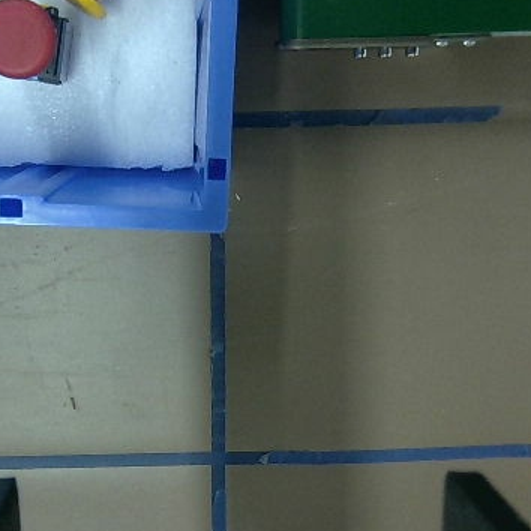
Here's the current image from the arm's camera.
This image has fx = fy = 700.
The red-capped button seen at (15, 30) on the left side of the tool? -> yes
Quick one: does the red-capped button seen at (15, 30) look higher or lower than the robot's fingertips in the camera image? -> higher
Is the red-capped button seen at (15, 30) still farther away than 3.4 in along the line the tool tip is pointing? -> yes
